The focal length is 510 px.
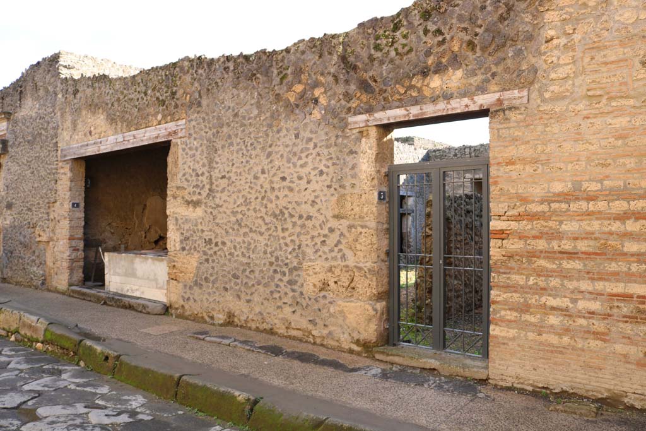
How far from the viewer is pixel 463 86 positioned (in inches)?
178

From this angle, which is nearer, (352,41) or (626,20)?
(626,20)

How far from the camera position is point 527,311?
4152mm

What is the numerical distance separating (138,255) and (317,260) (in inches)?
154

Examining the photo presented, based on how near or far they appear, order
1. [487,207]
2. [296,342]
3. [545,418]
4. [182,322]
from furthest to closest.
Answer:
[182,322], [296,342], [487,207], [545,418]

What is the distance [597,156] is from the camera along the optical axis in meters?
3.90

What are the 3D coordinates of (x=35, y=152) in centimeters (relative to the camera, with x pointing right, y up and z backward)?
(-563, 123, -1004)

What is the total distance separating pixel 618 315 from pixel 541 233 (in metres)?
0.80

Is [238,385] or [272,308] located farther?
[272,308]

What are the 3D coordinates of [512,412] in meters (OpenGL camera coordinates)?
(1.36, -1.41, -3.69)

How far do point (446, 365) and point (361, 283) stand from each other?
3.80 feet

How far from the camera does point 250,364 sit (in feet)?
16.4

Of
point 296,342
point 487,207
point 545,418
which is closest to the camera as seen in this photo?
point 545,418

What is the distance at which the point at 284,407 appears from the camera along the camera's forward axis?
11.9 ft

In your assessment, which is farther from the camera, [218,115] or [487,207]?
[218,115]

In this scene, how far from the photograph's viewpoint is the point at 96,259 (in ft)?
32.6

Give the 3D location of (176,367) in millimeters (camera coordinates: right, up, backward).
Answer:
(-1315, -1363, -4605)

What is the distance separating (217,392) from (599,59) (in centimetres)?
390

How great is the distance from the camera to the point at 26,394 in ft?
14.5

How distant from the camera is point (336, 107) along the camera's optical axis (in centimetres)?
541

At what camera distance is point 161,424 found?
378 cm

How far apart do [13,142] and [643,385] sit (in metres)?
11.6

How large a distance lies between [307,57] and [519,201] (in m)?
2.81
